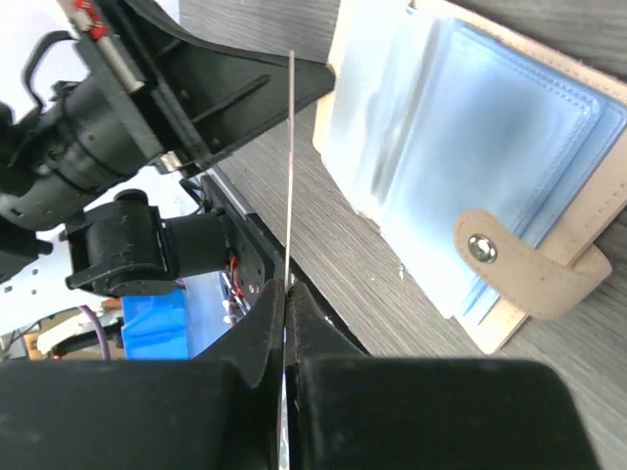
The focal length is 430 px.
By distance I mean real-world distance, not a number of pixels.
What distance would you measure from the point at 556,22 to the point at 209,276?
505 mm

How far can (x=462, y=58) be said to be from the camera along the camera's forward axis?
0.476 feet

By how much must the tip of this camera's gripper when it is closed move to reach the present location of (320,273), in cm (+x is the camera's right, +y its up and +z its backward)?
(1.5, -0.7, -14.4)

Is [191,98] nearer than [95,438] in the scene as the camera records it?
No

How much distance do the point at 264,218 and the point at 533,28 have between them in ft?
0.864

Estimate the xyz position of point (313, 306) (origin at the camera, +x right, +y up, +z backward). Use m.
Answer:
(0.000, -0.020, -0.116)

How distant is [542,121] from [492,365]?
0.114 m

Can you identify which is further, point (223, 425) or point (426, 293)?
point (426, 293)

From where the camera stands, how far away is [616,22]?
11.7 cm

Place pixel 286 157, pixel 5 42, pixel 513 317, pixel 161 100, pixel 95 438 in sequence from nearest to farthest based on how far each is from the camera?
pixel 95 438 → pixel 513 317 → pixel 161 100 → pixel 286 157 → pixel 5 42

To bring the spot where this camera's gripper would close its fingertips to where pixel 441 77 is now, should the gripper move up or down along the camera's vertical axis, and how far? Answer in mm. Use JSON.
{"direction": "up", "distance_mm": 76}

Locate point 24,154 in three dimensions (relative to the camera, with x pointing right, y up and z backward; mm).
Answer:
(-160, 45, -225)

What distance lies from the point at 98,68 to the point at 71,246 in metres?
0.210

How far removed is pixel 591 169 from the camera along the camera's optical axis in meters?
0.121

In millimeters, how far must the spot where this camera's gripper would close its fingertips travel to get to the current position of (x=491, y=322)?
79

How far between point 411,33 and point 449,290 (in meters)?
0.104

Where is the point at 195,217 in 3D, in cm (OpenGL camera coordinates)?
(-11.8, 1.7, -41.9)

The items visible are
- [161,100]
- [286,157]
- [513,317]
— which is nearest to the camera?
[513,317]

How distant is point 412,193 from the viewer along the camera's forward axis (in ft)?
0.581

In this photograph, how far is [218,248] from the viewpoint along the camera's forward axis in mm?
417

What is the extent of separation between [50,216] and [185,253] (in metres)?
0.157

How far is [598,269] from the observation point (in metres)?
0.126

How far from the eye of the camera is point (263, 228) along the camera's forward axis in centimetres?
38.2

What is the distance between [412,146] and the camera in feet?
0.568

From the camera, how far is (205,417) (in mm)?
31

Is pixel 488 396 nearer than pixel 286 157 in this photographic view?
Yes

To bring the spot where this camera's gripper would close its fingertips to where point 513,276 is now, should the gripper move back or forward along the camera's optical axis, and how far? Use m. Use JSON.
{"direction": "back", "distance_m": 0.025}
